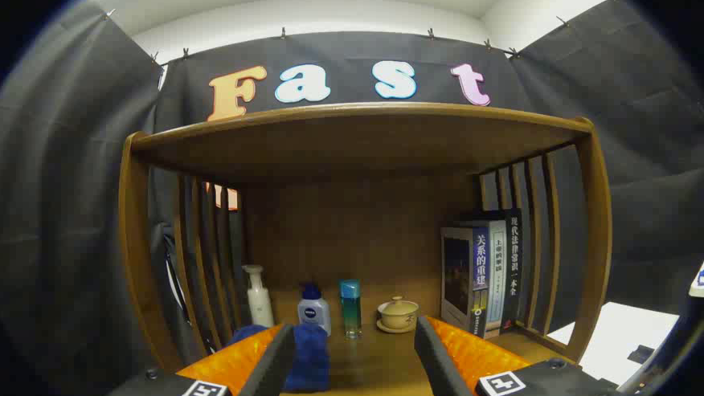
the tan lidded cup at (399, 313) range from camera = 0.461m
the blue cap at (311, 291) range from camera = 0.479m
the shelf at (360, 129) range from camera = 0.262m
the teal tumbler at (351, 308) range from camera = 0.475m
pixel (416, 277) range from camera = 0.560m
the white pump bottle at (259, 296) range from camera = 0.462m
